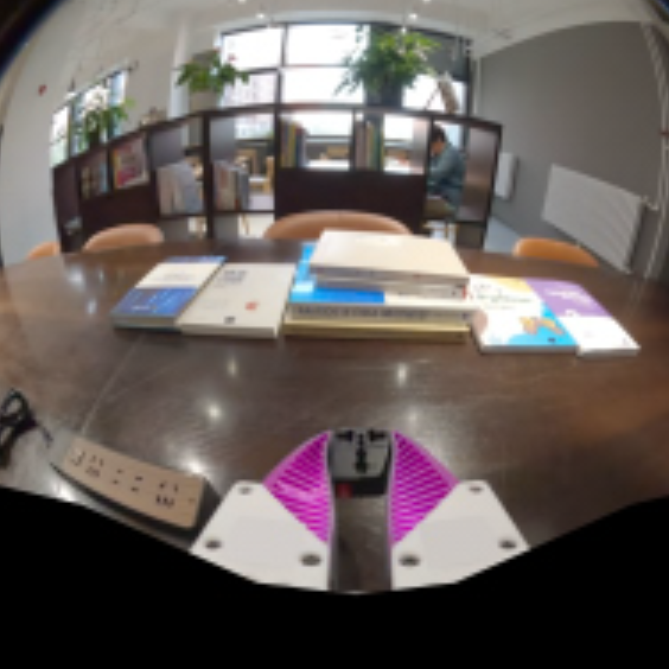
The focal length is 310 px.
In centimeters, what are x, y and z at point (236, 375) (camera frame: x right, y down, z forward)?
(-12.6, 5.3, 38.5)

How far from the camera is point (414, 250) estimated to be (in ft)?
1.659

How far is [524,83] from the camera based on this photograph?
2622 mm

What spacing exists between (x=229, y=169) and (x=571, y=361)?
172.0cm

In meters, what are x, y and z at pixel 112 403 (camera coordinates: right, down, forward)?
(-0.294, 0.097, 0.321)

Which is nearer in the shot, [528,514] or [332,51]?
[528,514]

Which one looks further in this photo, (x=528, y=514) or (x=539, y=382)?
(x=539, y=382)

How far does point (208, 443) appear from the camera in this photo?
11.78 inches

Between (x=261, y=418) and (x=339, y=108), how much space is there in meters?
1.581

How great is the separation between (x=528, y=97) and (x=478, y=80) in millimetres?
2026

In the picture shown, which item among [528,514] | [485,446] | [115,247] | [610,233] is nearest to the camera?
[528,514]

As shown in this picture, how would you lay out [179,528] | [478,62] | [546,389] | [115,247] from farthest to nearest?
[478,62] → [115,247] → [546,389] → [179,528]

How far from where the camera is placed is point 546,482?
0.807 ft

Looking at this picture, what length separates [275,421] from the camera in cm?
32.9

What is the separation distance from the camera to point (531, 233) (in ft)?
11.151

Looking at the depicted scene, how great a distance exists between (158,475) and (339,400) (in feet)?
0.717

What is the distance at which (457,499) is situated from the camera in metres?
0.088

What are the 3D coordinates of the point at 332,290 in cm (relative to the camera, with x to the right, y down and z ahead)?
(-0.3, -6.5, 45.7)

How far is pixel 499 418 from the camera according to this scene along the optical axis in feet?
1.070

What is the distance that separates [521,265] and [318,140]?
529.0 centimetres

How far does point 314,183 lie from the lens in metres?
1.440

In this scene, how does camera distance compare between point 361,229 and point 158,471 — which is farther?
point 361,229

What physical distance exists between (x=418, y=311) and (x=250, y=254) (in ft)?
1.464
